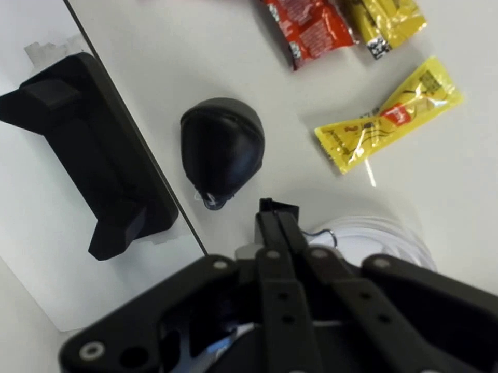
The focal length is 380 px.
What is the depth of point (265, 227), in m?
0.153
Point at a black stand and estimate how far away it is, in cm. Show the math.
Location: (97, 155)
Opposite edges: (38, 73), (138, 238)
Span in the image = √((138 - 38)² + (238 - 73)²) = 193 px
Real span ≈ 12.9 cm
Depth = focal length · real span / span in the image = 380 · 12.9 / 193 = 25.4 cm
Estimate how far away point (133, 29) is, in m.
0.241
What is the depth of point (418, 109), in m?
0.216
